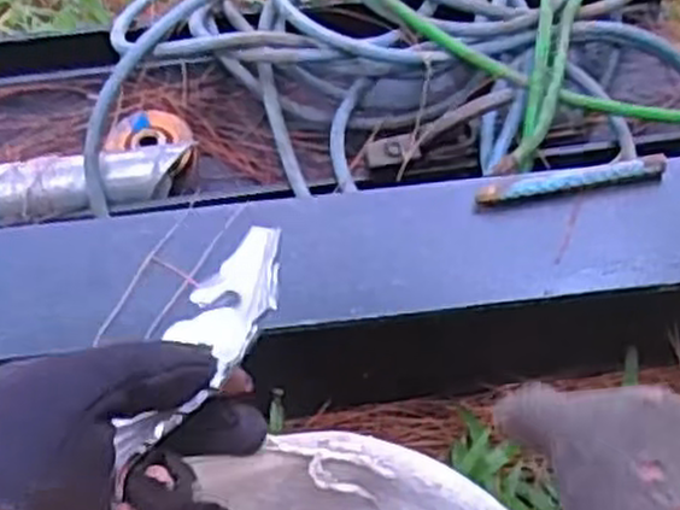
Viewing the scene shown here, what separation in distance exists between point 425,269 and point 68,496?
29.0 centimetres

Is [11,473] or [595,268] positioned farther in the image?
[595,268]

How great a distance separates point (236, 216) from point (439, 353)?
0.19 metres

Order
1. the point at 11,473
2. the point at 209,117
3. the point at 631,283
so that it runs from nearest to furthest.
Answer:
the point at 11,473 → the point at 631,283 → the point at 209,117

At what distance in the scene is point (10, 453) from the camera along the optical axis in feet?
1.01

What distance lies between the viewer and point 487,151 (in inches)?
29.55

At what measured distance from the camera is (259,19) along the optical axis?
802 millimetres

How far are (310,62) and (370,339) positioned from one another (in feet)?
0.80

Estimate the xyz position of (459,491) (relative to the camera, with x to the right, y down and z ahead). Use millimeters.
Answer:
(69, 135, 524)

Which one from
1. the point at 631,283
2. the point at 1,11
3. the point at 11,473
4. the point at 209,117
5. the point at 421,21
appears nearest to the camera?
the point at 11,473

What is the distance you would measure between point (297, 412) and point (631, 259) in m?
0.28

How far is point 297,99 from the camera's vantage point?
827 mm

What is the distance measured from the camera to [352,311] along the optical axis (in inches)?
21.09

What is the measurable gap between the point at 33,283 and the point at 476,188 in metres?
0.28

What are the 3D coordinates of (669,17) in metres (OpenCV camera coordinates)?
(0.329, -0.237, 0.916)

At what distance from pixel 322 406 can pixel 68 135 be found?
34.8cm

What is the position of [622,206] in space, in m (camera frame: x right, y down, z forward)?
(0.179, -0.030, 0.581)

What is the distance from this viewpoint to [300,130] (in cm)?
84.0

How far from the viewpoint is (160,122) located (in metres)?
0.83

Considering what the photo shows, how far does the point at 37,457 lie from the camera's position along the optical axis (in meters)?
0.31

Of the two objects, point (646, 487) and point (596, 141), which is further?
point (596, 141)

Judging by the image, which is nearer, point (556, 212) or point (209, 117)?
point (556, 212)

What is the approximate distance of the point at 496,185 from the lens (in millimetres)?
575
